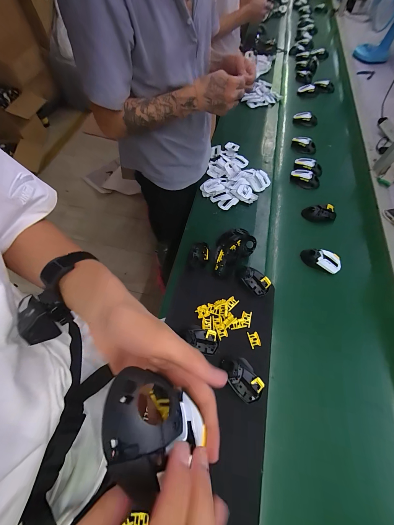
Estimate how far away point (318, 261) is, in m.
0.687
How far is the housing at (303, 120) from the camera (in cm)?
113.8
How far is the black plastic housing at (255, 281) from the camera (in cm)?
65.5
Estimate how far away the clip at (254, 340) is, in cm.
58.6
